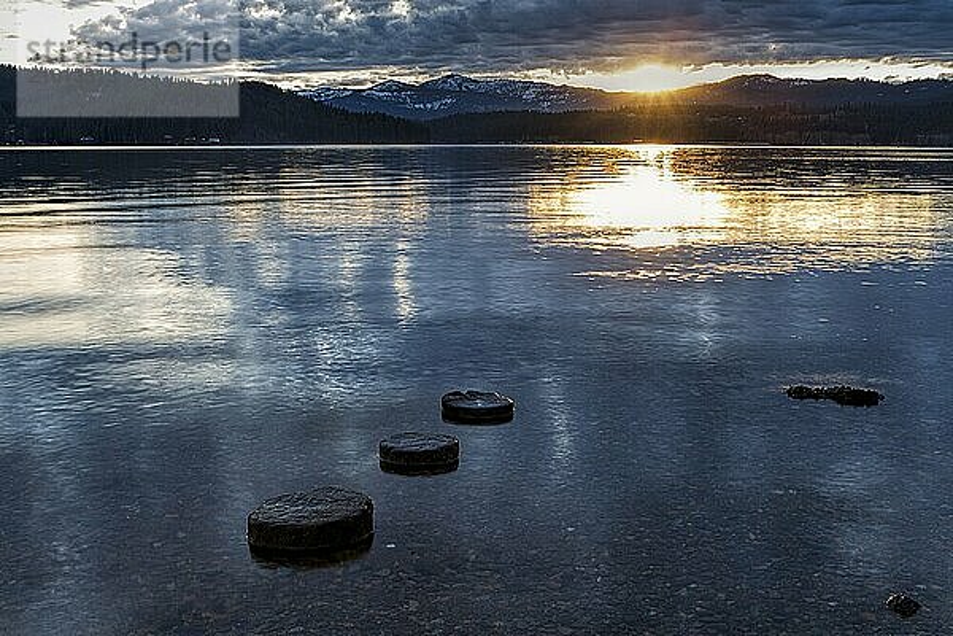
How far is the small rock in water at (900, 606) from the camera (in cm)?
660.4
